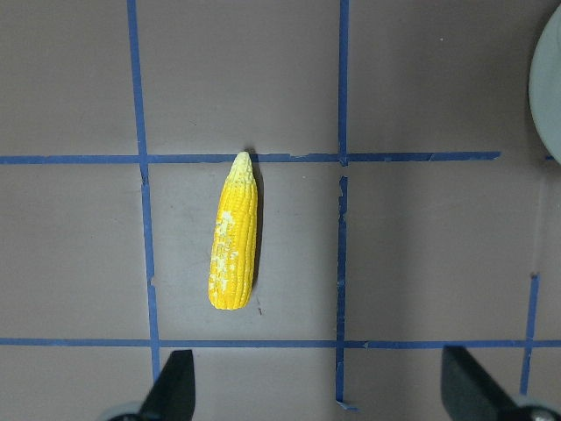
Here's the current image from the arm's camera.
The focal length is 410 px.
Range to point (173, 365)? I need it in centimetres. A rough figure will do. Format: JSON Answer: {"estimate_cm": 13}
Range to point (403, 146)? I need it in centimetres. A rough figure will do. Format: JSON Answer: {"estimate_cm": 47}
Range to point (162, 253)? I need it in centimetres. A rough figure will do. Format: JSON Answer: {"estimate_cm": 50}
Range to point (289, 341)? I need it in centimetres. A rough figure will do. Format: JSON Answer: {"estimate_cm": 52}
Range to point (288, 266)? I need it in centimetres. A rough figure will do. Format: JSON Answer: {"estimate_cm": 50}
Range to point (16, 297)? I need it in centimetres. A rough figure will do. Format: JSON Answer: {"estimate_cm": 52}
